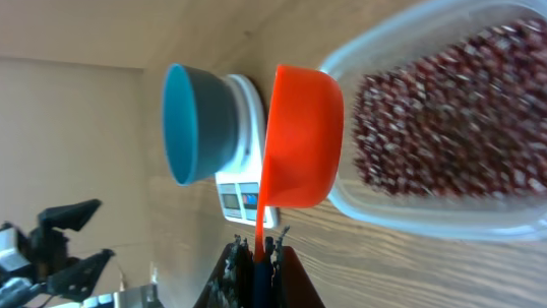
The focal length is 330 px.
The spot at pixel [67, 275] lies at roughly 0.445 m from the camera.
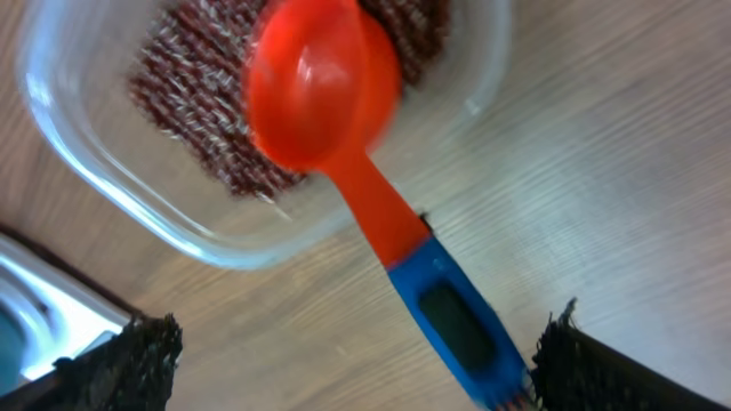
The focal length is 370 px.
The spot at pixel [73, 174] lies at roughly 0.240 m from the camera.
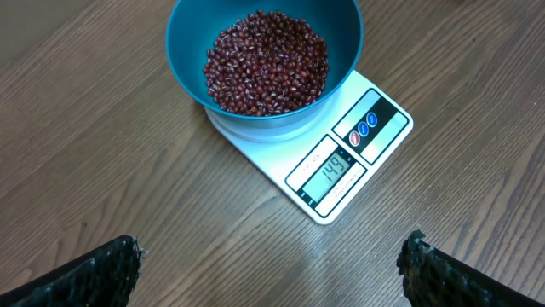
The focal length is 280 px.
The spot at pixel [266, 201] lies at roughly 0.291 m from the camera.
